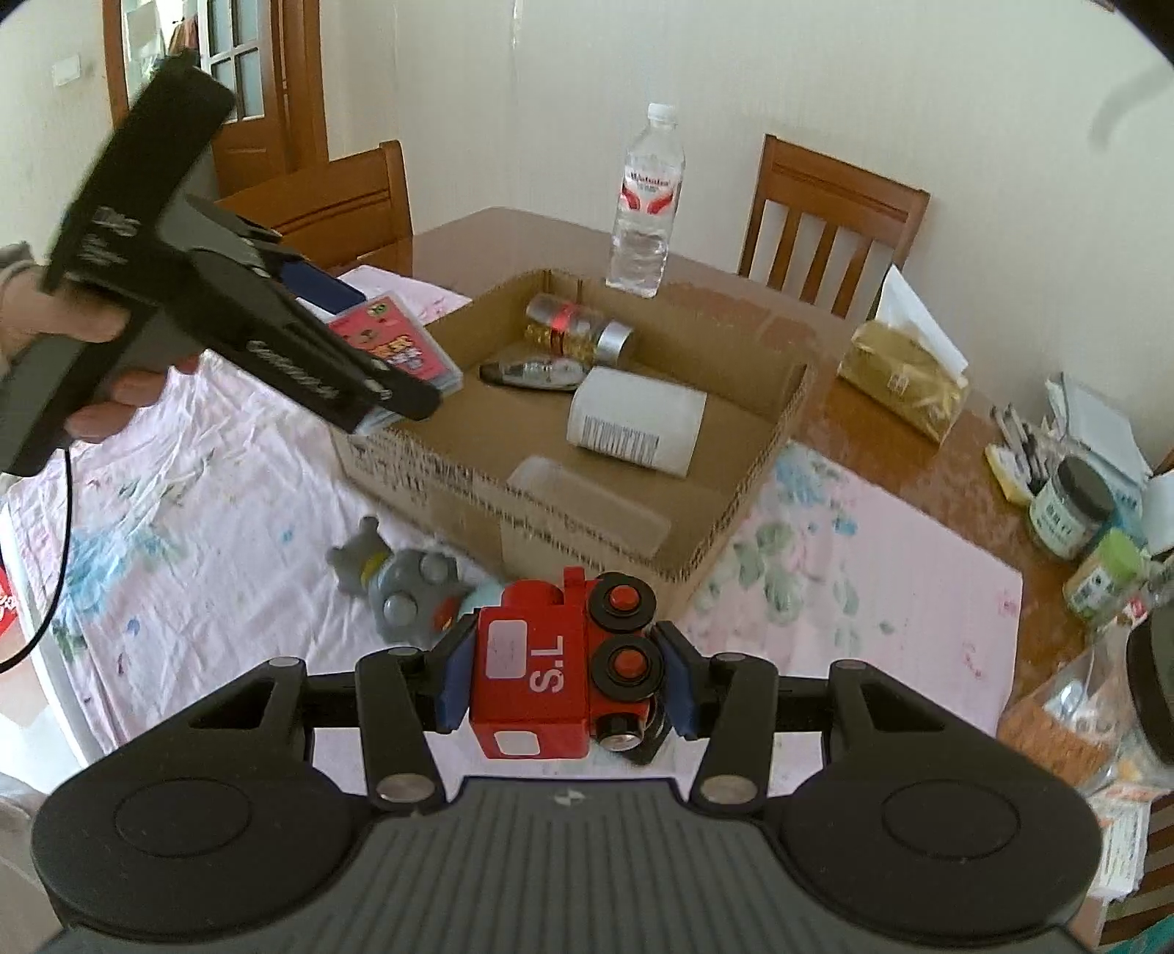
Q1. If a grayscale depth render shows close things white and distant things black, which would be blacker, the red toy truck or the jar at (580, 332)?
A: the jar B: the red toy truck
A1. A

Q2. To focus on the jar instead of the red toy truck, should a photographer set the lens farther or nearer?
A: nearer B: farther
A2. B

